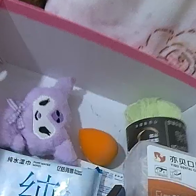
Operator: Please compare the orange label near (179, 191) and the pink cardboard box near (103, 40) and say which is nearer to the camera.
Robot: the orange label
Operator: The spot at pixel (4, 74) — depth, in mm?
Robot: 313mm
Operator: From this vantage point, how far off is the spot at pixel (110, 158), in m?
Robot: 0.284m
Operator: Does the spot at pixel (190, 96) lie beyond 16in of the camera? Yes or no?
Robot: no
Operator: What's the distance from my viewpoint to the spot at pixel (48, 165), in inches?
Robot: 9.6in
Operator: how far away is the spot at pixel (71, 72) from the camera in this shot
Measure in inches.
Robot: 12.5in
